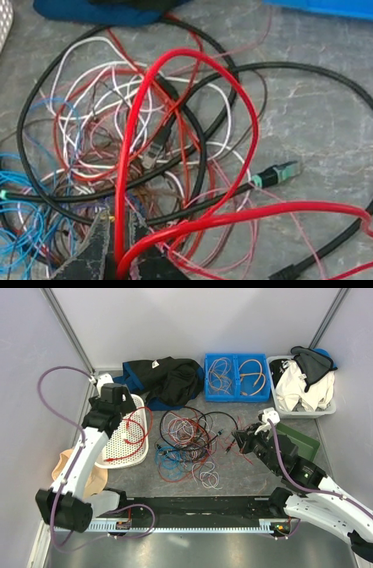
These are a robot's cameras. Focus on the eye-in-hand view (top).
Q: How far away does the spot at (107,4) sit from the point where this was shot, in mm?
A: About 492 mm from the camera.
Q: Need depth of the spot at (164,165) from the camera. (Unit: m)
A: I'd estimate 0.439 m.
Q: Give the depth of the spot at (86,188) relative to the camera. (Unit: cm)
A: The depth is 45.2 cm.
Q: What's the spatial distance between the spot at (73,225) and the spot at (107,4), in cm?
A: I'd say 22.9 cm.
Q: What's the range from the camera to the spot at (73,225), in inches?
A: About 17.1 in from the camera.
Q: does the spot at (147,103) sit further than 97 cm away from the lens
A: no
